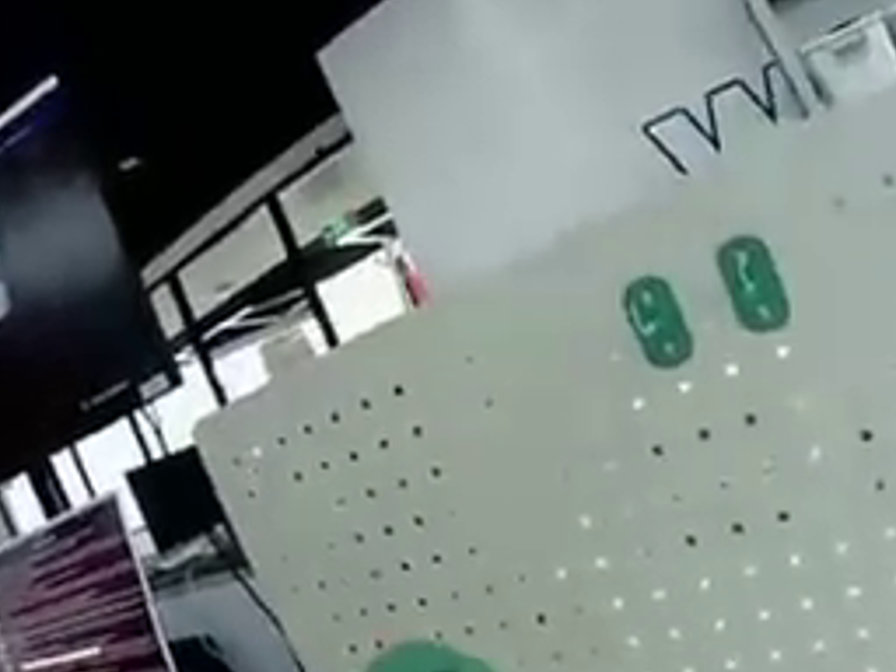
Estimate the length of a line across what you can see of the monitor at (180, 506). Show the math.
Physical size ≈ 35.1 cm
Edge pixels: (161, 461), (195, 542)
Size in pixels = √((195 − 161)² + (542 − 461)²) = 88 px
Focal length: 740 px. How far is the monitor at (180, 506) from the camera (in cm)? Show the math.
Distance = focal length × physical size ÷ size in pixels = 740 × 35.1 ÷ 88 = 295.2 cm
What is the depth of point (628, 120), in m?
2.580
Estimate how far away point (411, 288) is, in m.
2.912
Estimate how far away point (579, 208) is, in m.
2.644
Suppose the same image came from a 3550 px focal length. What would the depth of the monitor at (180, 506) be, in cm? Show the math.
Distance = focal length × physical size ÷ size in pixels = 3550 × 35.1 ÷ 88 = 1416.0 cm
